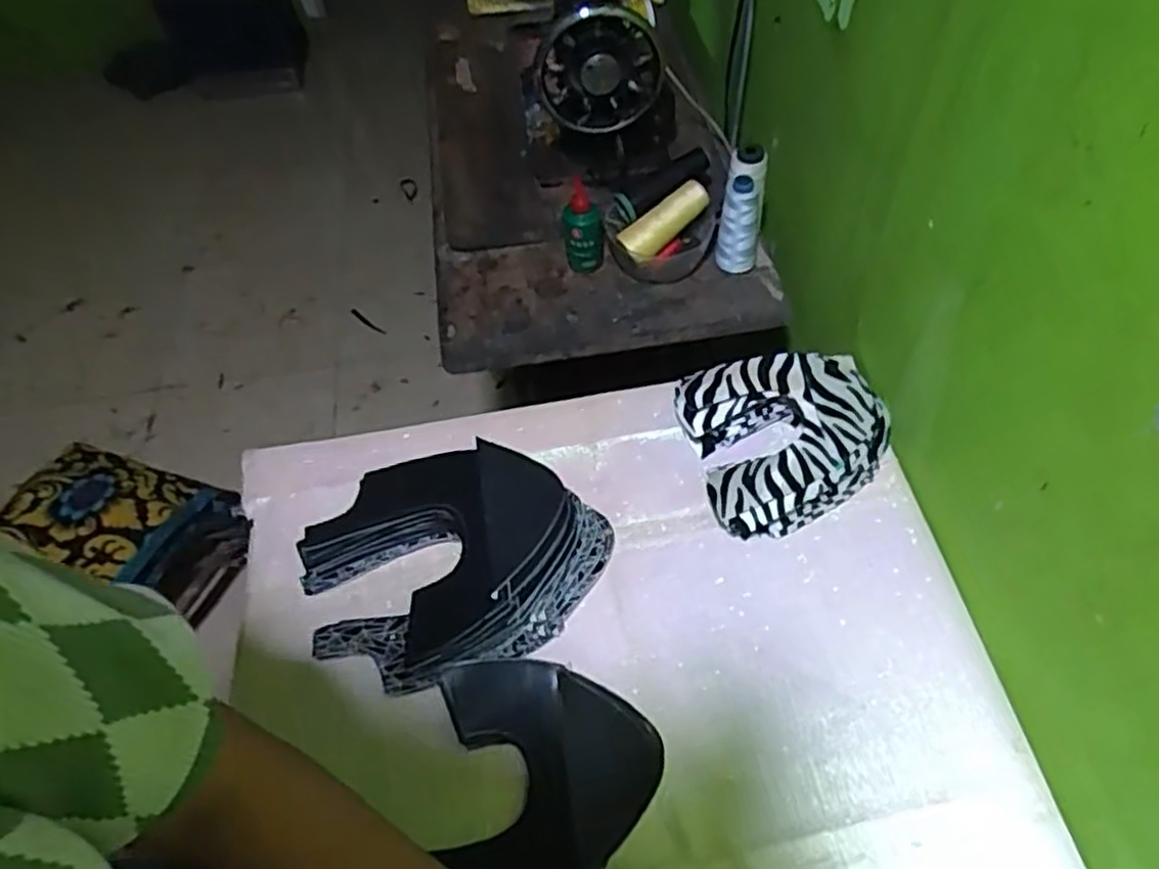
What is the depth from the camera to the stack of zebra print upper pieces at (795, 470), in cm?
70.6
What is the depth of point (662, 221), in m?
0.829
